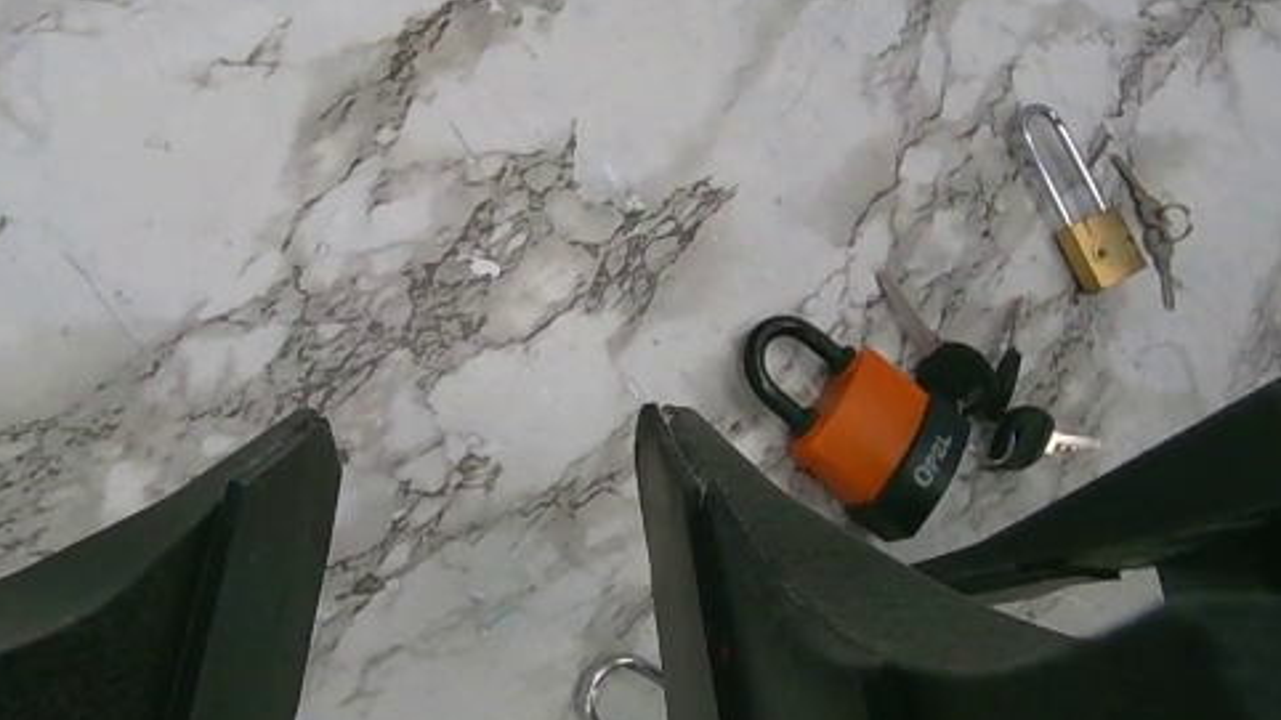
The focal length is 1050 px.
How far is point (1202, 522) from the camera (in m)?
0.202
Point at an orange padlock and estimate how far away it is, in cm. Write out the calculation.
Location: (878, 439)
Edges: (745, 359), (944, 486)
Apparent span = √((944 - 745)² + (486 - 359)²) = 236 px
True span ≈ 6.9 cm
Depth = focal length × true span / apparent span = 1050 × 6.9 / 236 = 30.7 cm
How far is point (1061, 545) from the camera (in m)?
0.226
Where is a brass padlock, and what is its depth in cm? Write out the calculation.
Location: (1096, 240)
Edges: (1029, 108), (1117, 283)
Apparent span = √((1117 - 1029)² + (283 - 108)²) = 196 px
True span ≈ 7.5 cm
Depth = focal length × true span / apparent span = 1050 × 7.5 / 196 = 40.2 cm
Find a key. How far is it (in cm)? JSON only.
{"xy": [955, 367], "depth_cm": 33.5}
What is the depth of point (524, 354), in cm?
29.6
